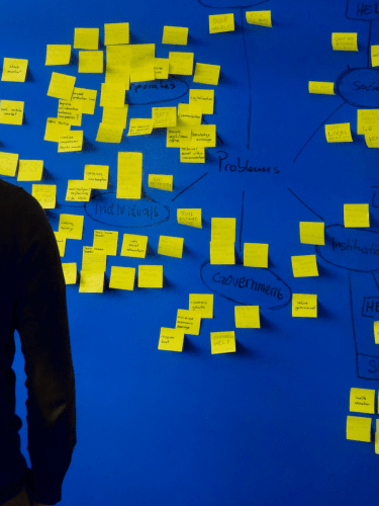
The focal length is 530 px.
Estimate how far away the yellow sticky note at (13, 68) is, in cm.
200.2
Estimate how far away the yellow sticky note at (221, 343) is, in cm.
192.8
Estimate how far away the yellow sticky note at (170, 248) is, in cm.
194.7
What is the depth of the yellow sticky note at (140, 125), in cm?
193.7
